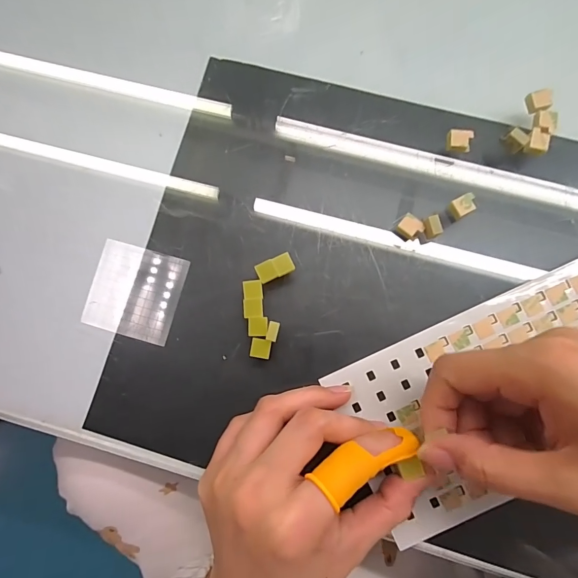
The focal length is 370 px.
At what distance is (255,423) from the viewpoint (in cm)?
17.3

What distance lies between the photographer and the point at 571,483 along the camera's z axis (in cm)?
13.3

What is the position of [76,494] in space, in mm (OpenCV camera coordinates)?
(-140, 135, 227)

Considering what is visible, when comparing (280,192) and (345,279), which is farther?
(280,192)

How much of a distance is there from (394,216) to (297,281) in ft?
2.928

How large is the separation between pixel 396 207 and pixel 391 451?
3.083 feet

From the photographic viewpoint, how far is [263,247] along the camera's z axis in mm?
922

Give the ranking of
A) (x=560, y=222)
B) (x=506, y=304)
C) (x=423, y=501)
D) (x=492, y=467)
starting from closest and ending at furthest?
(x=492, y=467)
(x=423, y=501)
(x=506, y=304)
(x=560, y=222)

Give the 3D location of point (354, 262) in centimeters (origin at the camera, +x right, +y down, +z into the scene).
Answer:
(3.6, -1.4, 21.4)

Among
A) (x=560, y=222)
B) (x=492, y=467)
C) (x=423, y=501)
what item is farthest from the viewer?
(x=560, y=222)

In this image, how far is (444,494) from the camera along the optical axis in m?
0.192

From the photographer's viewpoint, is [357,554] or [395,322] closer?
[357,554]

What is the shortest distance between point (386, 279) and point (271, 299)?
0.065 metres

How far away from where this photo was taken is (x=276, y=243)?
919mm

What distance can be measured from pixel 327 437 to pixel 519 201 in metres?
0.976

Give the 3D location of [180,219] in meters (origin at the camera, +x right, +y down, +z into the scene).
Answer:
(-0.258, -0.163, 0.880)

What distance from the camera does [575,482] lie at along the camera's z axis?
0.132 m

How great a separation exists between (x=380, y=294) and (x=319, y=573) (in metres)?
0.138

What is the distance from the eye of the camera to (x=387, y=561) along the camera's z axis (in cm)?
27.4

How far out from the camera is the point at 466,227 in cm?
107.1

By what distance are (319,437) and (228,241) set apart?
787 mm

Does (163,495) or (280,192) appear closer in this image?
(163,495)

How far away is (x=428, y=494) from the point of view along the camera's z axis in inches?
7.55
